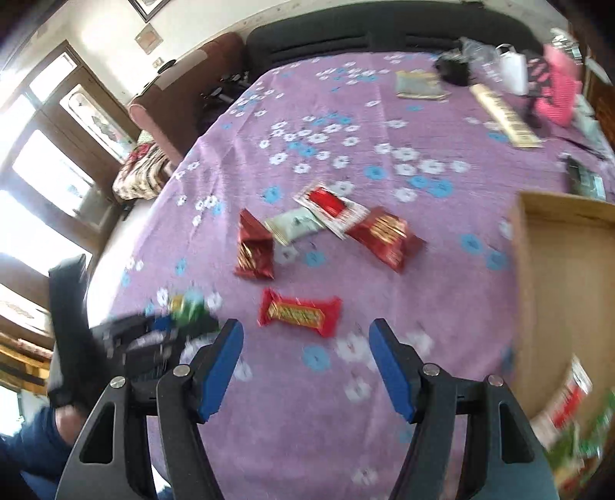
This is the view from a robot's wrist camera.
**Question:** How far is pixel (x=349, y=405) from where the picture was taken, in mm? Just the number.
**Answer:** 158

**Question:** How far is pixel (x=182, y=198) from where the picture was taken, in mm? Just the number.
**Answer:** 351

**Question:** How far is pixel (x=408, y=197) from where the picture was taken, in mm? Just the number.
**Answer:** 216

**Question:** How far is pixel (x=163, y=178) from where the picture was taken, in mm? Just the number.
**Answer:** 1433

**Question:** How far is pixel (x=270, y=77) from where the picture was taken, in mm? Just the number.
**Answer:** 481

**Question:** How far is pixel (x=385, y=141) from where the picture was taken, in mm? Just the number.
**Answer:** 256

